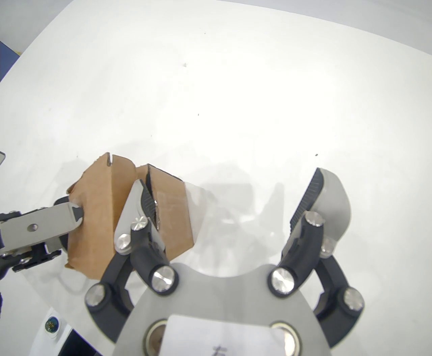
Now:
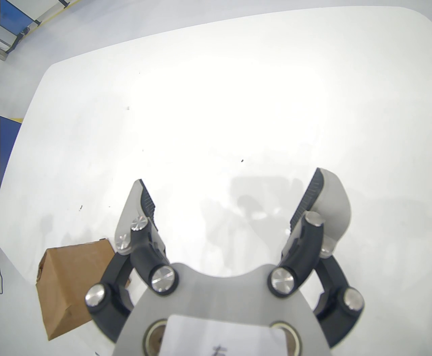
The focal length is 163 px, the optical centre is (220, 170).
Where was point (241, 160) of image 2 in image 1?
[318, 154]
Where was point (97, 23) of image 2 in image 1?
out of view
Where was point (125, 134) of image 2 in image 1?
[177, 91]
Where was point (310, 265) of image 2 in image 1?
on the gripper
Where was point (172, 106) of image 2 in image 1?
[244, 78]
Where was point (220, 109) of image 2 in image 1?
[301, 98]
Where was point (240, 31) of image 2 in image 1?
[328, 32]
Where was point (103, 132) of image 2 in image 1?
[147, 81]
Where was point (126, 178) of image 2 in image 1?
[171, 139]
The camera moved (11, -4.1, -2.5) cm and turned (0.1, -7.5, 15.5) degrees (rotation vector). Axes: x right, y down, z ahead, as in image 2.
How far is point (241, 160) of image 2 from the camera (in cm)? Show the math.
In image 1: (318, 154)
Lens distortion: small
With the camera's turn undone = (318, 154) rotated by (-0.1, 7.5, -15.5) degrees = (341, 122)
Disparity in x = 341 - 241 = 100 px
Pixels from centre = 341 - 220 = 121 px
Depth = (focal length * move right - pixels from centre * move ahead) / disparity = (163 * 11 - 121 * (-2.5)) / 100 = (1793 - (-302.5)) / 100 = 2095.5 / 100 = 21.0 cm
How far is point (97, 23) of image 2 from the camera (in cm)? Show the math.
In image 1: out of view, so can't triangulate
Estimated depth ≈ 194.1 cm
